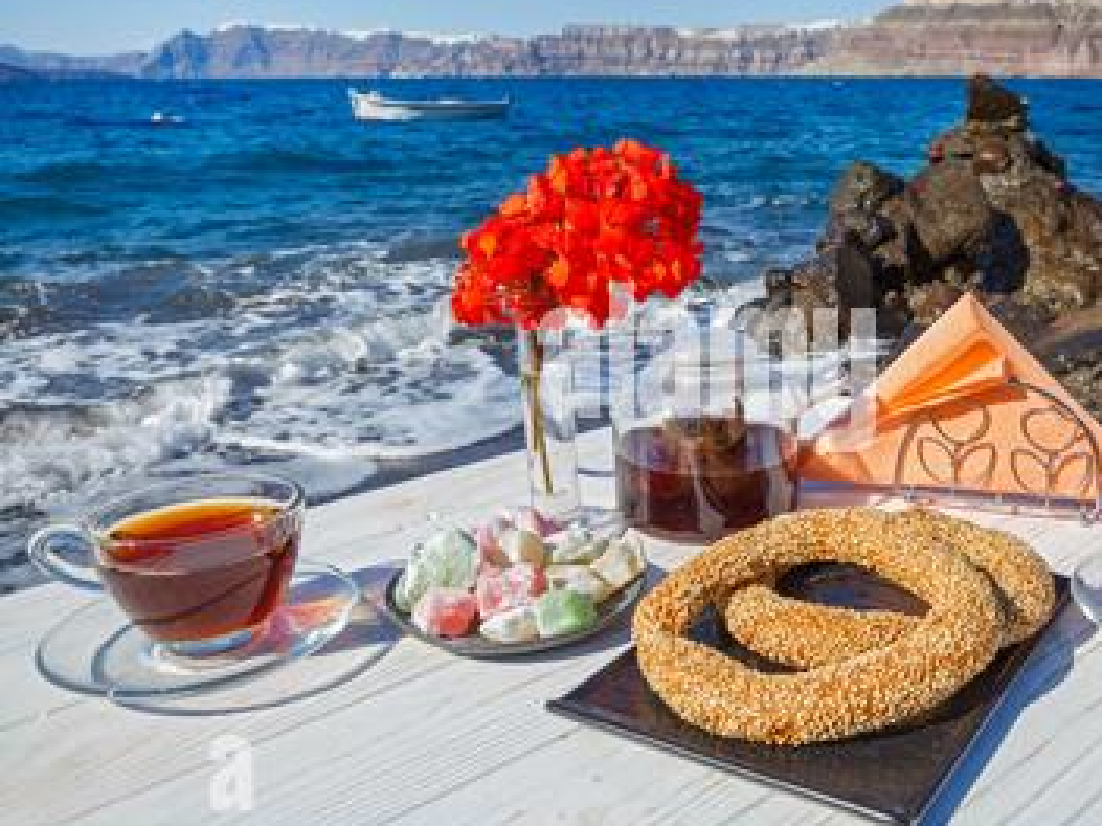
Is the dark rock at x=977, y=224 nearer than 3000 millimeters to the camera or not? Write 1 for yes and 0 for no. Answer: 0
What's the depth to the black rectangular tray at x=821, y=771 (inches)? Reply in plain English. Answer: The z-distance from the camera to the black rectangular tray at x=821, y=771 is 17.5 inches.
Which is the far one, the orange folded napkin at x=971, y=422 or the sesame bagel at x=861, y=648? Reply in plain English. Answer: Of the pair the orange folded napkin at x=971, y=422 and the sesame bagel at x=861, y=648, the one farther out is the orange folded napkin.
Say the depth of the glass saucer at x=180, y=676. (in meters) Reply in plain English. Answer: The glass saucer at x=180, y=676 has a depth from the camera of 0.512 meters.
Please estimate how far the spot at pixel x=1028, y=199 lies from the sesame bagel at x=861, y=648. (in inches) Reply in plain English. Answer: The straight-line distance between the spot at pixel x=1028, y=199 and the sesame bagel at x=861, y=648 is 142.1 inches.
